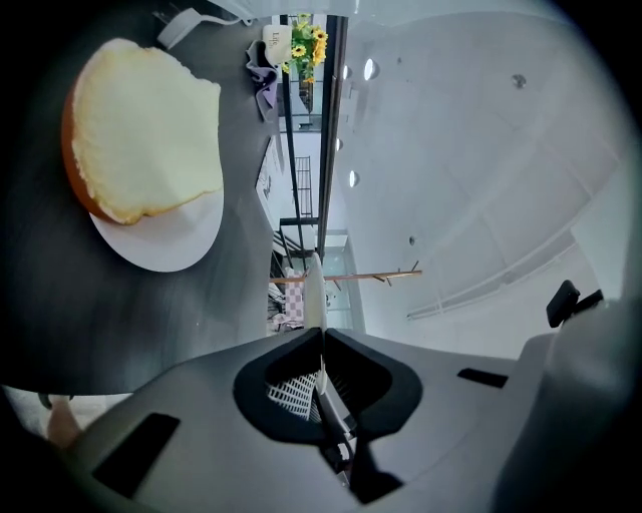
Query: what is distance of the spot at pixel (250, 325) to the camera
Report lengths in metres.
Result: 0.26
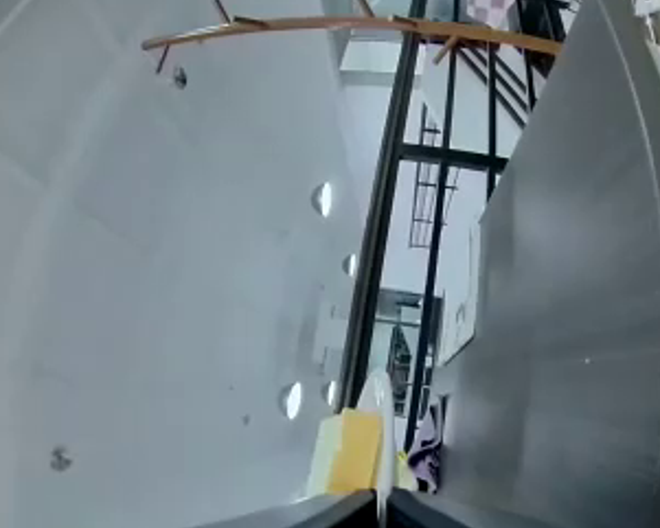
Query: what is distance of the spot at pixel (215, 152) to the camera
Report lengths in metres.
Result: 3.99
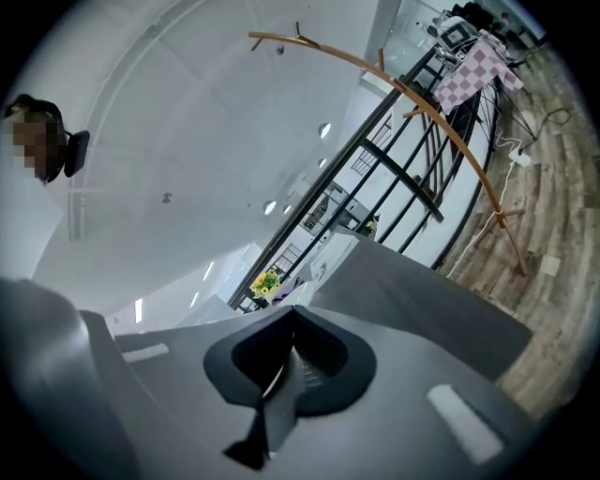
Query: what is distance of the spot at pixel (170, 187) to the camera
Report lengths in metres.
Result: 2.14
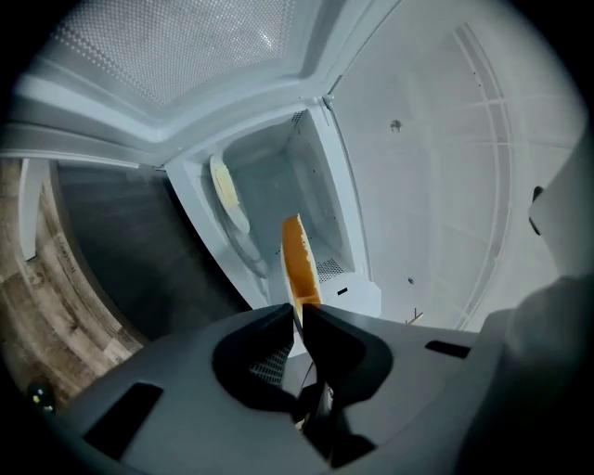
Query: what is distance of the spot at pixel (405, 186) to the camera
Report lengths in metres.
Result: 2.39
